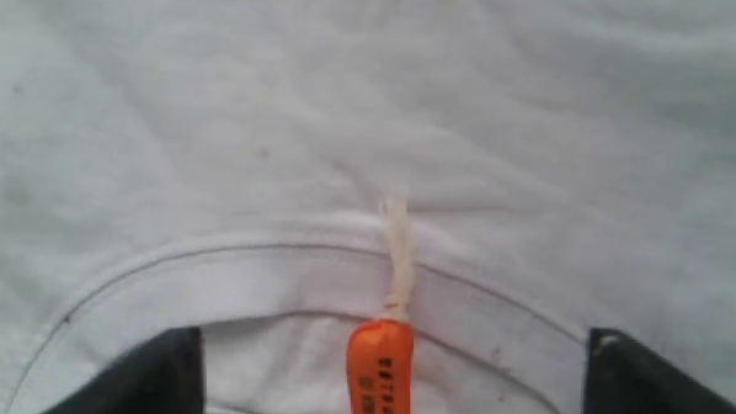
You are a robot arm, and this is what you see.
sideways move to the orange tag at (379, 389):
0.4 centimetres to the left
the orange tag at (379, 389) vertical alignment error from the tool axis, hand camera:
1.0 centimetres down
forward reach from the fingertips to the orange tag at (379, 389):
0.8 centimetres
